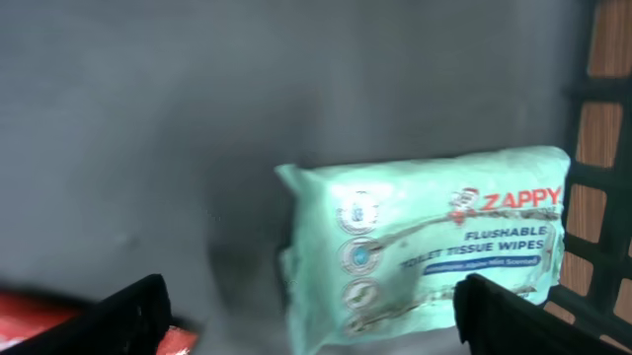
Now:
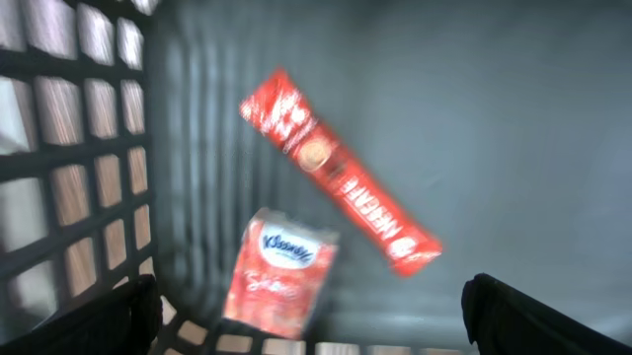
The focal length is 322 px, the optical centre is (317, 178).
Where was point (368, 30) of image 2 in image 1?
out of view
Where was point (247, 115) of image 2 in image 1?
out of view
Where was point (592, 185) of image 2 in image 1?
[391, 149]
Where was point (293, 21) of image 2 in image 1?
out of view
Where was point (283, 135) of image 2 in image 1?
out of view
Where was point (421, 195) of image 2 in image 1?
[109, 268]
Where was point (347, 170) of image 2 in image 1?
out of view
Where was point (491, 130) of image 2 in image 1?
[174, 115]
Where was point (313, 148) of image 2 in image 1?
out of view
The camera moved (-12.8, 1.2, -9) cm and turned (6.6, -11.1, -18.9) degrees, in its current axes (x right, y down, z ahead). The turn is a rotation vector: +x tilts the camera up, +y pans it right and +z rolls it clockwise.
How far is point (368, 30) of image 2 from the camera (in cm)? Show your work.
In image 1: out of view, so can't triangulate
Depth by eye ≈ 18.6 cm
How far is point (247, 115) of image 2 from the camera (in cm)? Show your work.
In image 1: out of view, so can't triangulate
Depth by eye ≈ 19.5 cm
